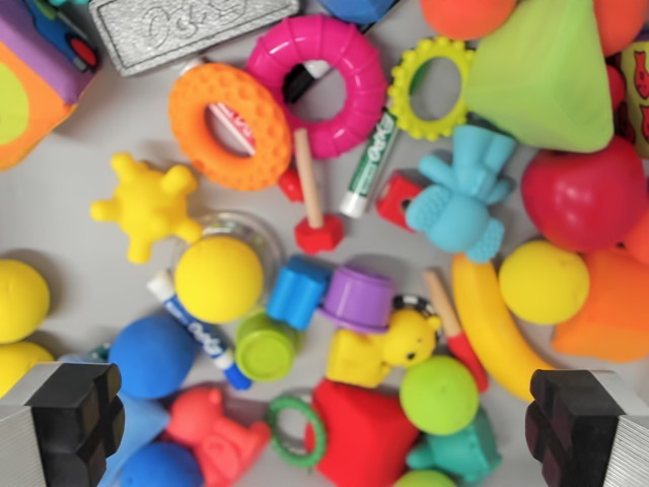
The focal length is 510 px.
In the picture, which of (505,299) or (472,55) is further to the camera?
(505,299)

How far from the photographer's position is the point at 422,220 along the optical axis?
35.4 cm

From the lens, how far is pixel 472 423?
0.409m

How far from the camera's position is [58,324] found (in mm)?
421

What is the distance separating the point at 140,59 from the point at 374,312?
9.18 inches

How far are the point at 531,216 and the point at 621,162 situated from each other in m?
0.064

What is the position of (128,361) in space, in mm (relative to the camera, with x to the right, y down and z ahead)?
(-148, 84, 374)

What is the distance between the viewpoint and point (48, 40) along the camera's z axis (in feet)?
0.996

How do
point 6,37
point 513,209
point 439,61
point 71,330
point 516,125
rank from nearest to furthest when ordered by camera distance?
point 6,37 < point 516,125 < point 439,61 < point 513,209 < point 71,330

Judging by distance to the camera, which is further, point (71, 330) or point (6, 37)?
point (71, 330)

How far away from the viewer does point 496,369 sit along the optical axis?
0.401 m

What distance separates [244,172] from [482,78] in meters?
0.170

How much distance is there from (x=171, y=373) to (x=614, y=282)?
12.98 inches

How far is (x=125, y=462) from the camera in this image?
0.409 m

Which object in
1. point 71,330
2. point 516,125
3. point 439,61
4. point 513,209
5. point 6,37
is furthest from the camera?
point 71,330

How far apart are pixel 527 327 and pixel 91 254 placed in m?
0.356

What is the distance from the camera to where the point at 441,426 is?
393 mm

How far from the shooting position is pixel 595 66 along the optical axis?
11.56 inches

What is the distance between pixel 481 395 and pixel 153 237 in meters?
0.302

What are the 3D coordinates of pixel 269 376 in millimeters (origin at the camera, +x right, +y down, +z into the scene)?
(-50, 102, 399)

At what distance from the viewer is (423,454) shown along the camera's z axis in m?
0.427

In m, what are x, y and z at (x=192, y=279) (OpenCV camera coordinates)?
(-0.097, 0.024, 0.352)
